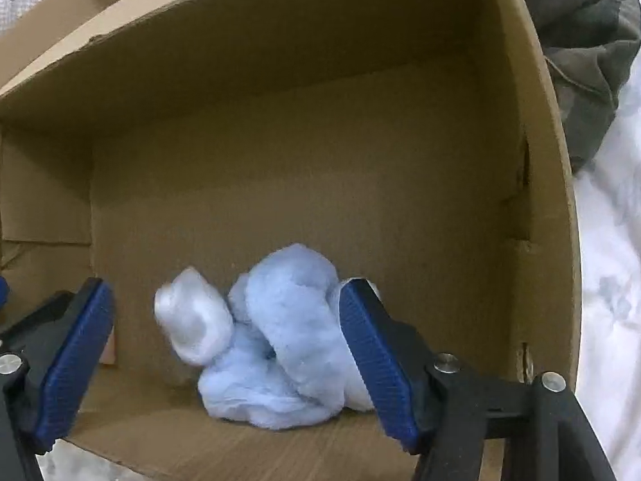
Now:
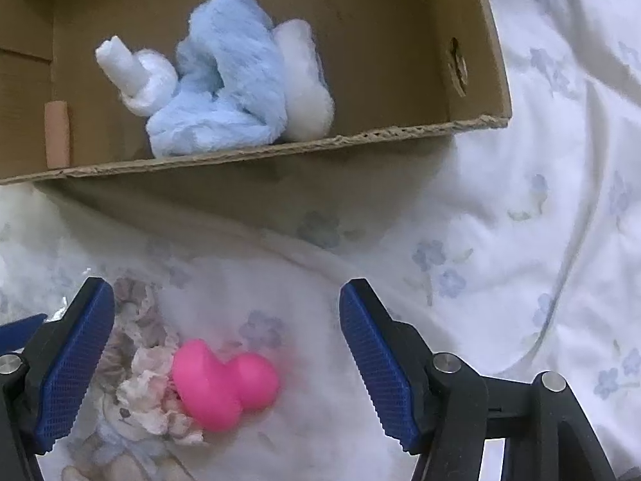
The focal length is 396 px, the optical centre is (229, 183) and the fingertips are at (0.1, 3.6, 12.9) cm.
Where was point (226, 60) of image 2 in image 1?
[286, 355]
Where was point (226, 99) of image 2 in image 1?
[283, 380]
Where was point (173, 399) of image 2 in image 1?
out of view
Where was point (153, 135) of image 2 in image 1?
[207, 402]
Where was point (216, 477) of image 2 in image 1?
out of view
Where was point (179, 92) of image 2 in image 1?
[234, 345]
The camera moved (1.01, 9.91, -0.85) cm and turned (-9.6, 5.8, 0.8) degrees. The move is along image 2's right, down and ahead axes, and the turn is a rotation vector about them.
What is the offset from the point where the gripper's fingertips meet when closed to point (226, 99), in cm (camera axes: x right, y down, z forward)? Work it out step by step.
In image 1: (283, 380)
Lens distortion: too large to triangulate
Depth: about 18.2 cm
Right of the camera = (x - centre x) * depth / focal length = (226 - 229) * 18.2 / 396 = -0.1 cm
Down from the camera = (y - centre y) * depth / focal length = (99 - 183) * 18.2 / 396 = -3.9 cm
From the fingertips = (right, down, depth) - fingertips = (-0.1, -3.9, 18.2) - (0.1, 3.6, 12.9) = (-0.2, -7.5, 5.3) cm
If I closed now, would that point be between the fingertips? no
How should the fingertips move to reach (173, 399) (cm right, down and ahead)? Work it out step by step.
In image 1: out of view, so can't triangulate
Depth: about 16.3 cm
Right of the camera: about -2.6 cm
Down from the camera: about 10.0 cm
From the fingertips = (right, down, depth) - fingertips = (-2.6, 10.0, 16.3) - (0.1, 3.6, 12.9) = (-2.7, 6.4, 3.4) cm
If I closed now, would that point be between the fingertips? no
